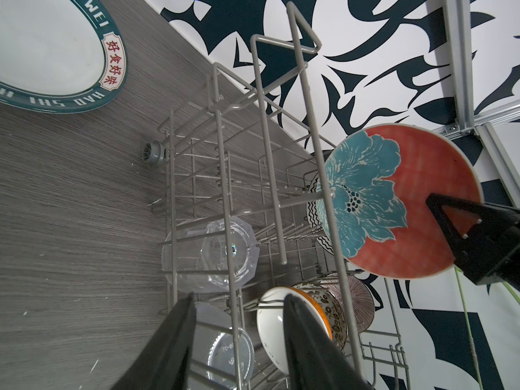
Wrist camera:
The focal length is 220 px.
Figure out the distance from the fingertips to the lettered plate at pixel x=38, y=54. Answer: 33.0 cm
